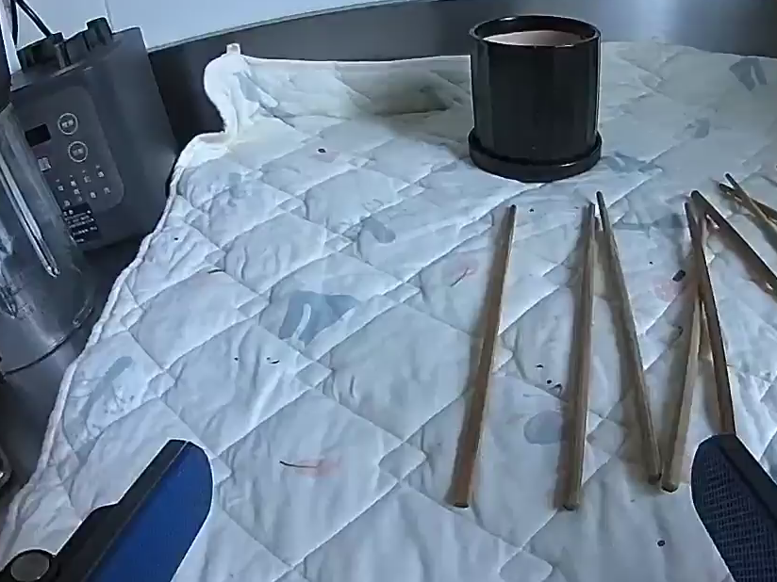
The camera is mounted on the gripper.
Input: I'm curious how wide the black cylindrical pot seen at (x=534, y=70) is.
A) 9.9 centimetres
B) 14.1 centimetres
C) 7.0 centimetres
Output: A)
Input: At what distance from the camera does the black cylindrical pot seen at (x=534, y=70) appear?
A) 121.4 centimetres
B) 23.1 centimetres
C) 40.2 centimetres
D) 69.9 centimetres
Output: C)
